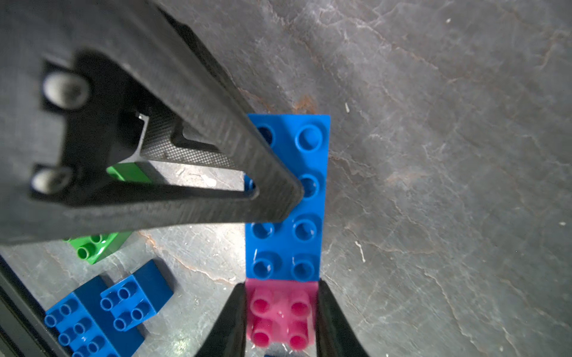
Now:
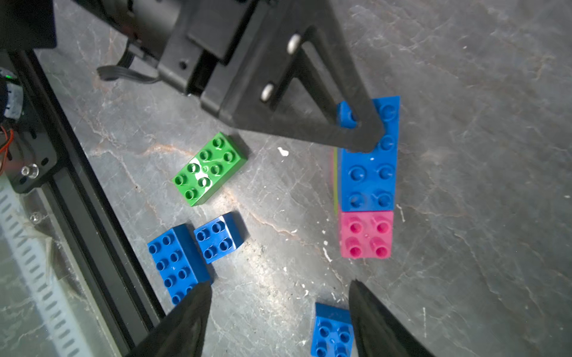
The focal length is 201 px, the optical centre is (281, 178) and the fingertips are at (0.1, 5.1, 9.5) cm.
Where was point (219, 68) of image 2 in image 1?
out of view
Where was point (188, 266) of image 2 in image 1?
[102, 335]
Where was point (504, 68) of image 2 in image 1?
[500, 51]
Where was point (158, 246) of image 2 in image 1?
[58, 316]
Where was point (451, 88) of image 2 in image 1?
[427, 84]
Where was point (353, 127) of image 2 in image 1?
[248, 196]
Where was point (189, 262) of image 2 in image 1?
[103, 329]
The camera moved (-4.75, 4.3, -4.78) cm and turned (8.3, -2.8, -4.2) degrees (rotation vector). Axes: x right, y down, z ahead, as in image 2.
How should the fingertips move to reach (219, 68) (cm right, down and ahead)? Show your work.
Match in image 1: out of view, so can't triangulate
Depth by eye: about 8.2 cm
Right of the camera: about -2.5 cm
Down from the camera: about -4.2 cm
From the fingertips = (right, down, depth) - fingertips = (-2.5, -4.2, 8.2) - (0.1, 5.1, 9.5) = (-2.6, -9.3, -1.3) cm
Would closing now pinch that exact spot? no
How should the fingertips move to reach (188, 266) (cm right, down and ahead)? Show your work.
Match in image 1: (102, 335)
Lens distortion: small
With the camera's turn undone = (102, 335) rotated by (-8.3, 2.8, 4.2) degrees = (85, 364)
Shift in x = 85 - 188 = -103 px
Pixels from centre = 85 - 281 = -196 px
Depth = (focal length * move right - pixels from centre * move ahead) / shift = (201 * (-4.75) - (-196) * (-4.78)) / (-103) = (-954.75 - 936.88) / (-103) = -1891.63 / (-103) = 18.4 cm
Right of the camera: about -8.4 cm
Down from the camera: about 7.5 cm
From the fingertips = (right, down, depth) - fingertips = (-8.4, 7.5, 18.4) - (0.1, 5.1, 9.5) = (-8.5, 2.4, 8.9) cm
Would closing now pinch that exact spot? no
